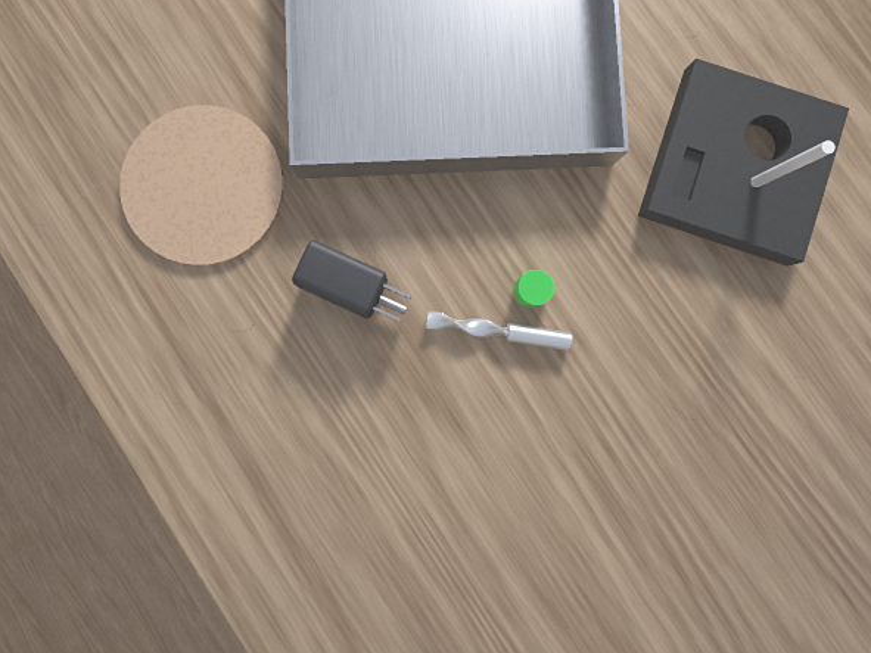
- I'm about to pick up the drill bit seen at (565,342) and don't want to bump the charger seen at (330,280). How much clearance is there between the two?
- ~1.2 cm.
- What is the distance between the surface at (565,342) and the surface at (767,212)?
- ~12.6 cm.
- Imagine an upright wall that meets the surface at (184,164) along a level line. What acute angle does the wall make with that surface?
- ~90°.
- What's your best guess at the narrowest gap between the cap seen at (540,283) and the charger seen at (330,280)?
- ~5.6 cm.
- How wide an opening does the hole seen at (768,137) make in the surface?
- ~2.5 cm.
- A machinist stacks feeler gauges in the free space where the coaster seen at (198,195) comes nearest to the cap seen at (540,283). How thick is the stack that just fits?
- ~13.5 cm.
